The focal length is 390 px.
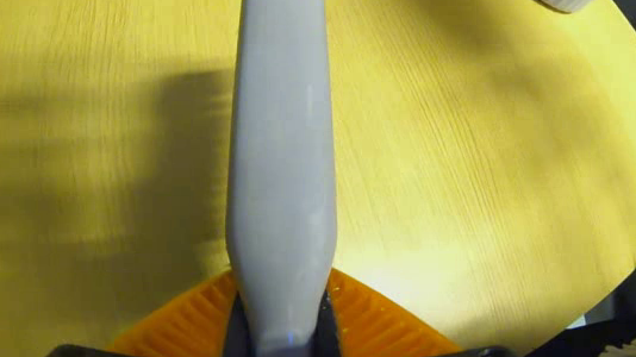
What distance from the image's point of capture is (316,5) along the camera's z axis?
142 mm

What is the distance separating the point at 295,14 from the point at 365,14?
19.6cm

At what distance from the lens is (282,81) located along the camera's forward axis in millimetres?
128

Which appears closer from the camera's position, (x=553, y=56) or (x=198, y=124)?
(x=198, y=124)

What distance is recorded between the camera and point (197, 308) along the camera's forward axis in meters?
0.117

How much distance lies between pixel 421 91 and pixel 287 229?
0.721 feet

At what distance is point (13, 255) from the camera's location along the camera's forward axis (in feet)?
0.589

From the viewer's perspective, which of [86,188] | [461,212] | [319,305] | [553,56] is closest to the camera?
[319,305]

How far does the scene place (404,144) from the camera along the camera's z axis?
0.273 metres

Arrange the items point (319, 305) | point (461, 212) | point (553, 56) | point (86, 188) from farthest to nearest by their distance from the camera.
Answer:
point (553, 56) → point (461, 212) → point (86, 188) → point (319, 305)

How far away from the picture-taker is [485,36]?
0.338 meters

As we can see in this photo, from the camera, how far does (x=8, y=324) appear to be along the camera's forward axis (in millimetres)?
165

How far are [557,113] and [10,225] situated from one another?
1.566 feet

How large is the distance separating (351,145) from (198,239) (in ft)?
0.406

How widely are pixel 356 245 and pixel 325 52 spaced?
0.485ft

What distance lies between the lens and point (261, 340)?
0.111m

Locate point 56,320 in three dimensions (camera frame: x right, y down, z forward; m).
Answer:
(-0.150, 0.109, 0.177)

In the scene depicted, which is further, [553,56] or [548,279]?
[553,56]

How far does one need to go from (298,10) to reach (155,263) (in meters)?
0.175

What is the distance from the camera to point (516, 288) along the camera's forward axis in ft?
0.865

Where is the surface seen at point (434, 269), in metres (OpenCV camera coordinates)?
(0.080, 0.074, 0.251)

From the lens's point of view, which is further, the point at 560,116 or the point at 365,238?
the point at 560,116

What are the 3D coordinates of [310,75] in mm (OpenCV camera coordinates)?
(-3, -42, 131)
